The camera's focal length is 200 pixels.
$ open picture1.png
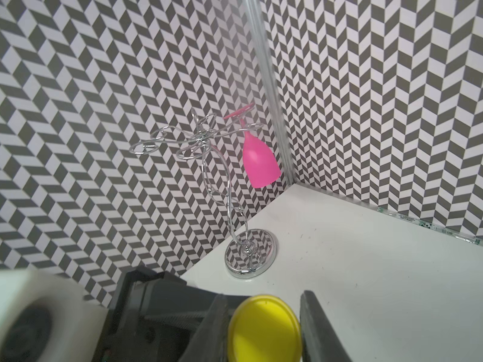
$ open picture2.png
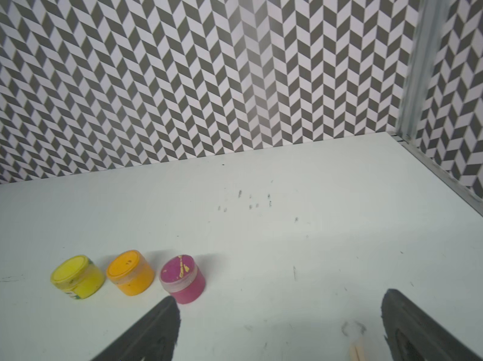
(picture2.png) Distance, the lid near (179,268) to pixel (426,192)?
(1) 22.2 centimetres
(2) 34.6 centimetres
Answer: (2) 34.6 centimetres
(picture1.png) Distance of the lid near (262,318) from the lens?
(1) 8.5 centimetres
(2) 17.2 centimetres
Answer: (1) 8.5 centimetres
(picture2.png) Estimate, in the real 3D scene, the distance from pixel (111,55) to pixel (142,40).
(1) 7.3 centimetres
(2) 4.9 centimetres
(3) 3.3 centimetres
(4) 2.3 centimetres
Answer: (1) 7.3 centimetres
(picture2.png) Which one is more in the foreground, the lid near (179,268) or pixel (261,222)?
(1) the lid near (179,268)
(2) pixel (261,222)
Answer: (1) the lid near (179,268)
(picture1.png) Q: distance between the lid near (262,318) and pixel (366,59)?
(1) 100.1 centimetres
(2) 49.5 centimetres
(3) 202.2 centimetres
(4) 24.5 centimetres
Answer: (2) 49.5 centimetres
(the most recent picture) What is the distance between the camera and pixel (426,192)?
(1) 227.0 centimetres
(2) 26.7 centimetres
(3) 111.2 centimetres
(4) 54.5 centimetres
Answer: (2) 26.7 centimetres
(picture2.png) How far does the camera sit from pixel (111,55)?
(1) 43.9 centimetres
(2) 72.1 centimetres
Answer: (1) 43.9 centimetres
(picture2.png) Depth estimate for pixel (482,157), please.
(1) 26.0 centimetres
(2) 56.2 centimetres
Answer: (1) 26.0 centimetres
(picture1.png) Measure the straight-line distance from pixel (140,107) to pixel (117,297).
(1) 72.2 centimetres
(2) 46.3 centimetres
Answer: (2) 46.3 centimetres
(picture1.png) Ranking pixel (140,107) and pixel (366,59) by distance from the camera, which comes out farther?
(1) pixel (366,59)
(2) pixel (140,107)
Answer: (2) pixel (140,107)
